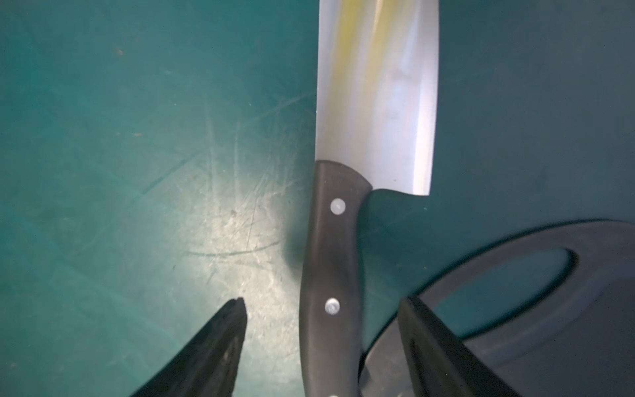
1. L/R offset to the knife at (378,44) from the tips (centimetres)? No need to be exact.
right: 3 centimeters
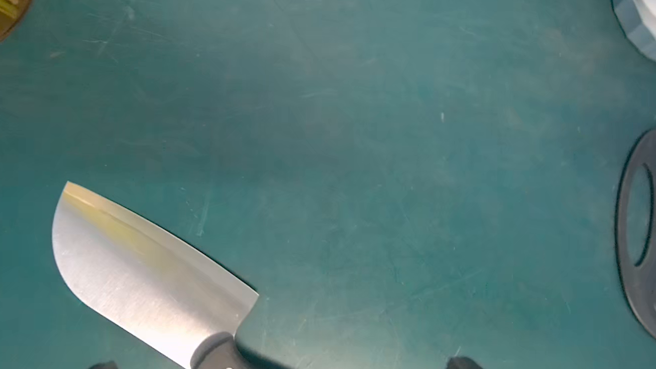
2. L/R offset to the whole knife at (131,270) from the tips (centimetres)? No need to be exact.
left: 10 centimeters
